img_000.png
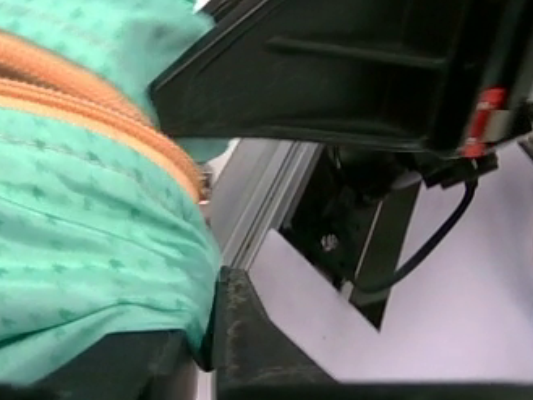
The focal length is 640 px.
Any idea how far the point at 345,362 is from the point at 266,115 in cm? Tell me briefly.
Somewhere around 32.7 cm.
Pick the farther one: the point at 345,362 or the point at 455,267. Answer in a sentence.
I'd go with the point at 455,267.
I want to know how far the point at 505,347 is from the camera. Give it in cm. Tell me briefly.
Estimated at 59.7 cm.
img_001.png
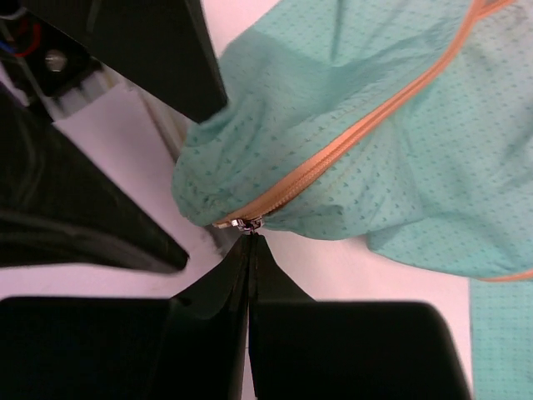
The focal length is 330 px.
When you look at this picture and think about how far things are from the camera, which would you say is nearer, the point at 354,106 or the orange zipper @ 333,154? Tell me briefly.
The orange zipper @ 333,154, I think.
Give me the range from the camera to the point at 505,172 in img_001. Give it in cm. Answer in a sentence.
It's about 22.3 cm away.
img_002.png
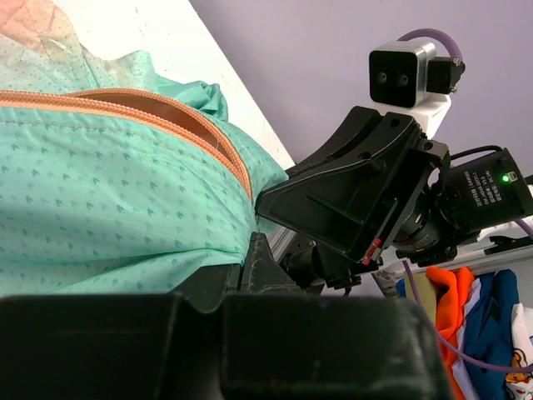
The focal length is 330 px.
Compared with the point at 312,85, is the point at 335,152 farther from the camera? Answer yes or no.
No
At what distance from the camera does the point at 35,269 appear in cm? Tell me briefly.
Close to 13.0 cm.
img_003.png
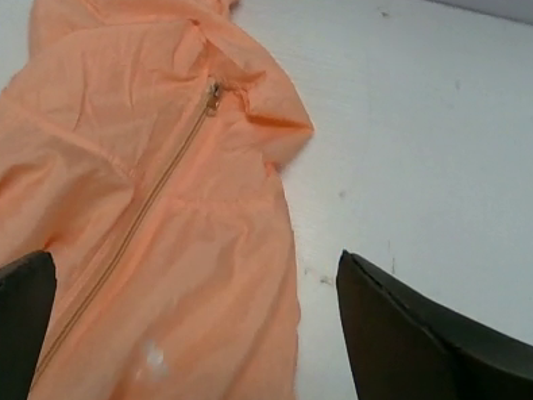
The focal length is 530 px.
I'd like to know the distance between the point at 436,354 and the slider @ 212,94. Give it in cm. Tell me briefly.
33.1 cm
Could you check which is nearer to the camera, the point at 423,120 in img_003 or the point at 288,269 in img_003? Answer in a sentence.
The point at 288,269 in img_003 is nearer.
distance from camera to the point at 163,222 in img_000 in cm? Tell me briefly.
Maybe 12.3 cm.
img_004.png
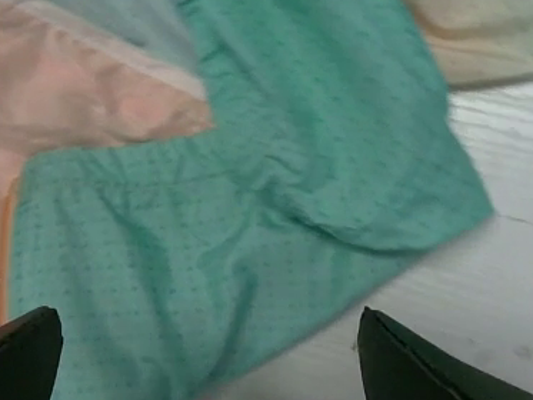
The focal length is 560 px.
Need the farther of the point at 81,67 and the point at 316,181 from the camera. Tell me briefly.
Looks like the point at 81,67.
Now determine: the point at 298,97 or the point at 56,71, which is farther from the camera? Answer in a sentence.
The point at 56,71 sits farther back.
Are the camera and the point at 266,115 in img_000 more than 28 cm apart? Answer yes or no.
No
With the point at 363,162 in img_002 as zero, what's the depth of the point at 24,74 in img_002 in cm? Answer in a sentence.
It's 8.0 cm deeper.
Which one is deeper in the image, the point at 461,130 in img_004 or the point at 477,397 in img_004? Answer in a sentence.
The point at 461,130 in img_004 is further.
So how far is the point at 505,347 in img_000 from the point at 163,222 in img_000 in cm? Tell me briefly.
About 54.8 cm, straight-line.
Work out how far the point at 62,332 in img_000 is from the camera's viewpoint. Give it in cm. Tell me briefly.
Approximately 10.5 cm.
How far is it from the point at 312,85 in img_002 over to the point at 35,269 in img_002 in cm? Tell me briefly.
Estimated: 65.5 cm.
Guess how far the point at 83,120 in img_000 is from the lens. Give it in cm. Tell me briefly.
Approximately 12.0 cm.
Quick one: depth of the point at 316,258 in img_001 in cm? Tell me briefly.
Estimated at 30.0 cm.
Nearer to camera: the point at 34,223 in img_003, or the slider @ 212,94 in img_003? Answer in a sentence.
The point at 34,223 in img_003 is closer to the camera.
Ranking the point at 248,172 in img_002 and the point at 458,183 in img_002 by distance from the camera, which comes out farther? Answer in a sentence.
The point at 458,183 in img_002 is further away.
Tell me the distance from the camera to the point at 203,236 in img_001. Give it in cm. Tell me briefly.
Maybe 31.6 cm.
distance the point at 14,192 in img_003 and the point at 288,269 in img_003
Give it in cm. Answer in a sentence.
The distance is about 18.1 cm.
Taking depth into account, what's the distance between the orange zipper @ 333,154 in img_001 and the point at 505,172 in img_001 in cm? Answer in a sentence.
My estimate is 16.0 cm.
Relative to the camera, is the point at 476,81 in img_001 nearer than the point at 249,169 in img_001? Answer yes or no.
No
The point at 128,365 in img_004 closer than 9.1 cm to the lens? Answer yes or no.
No
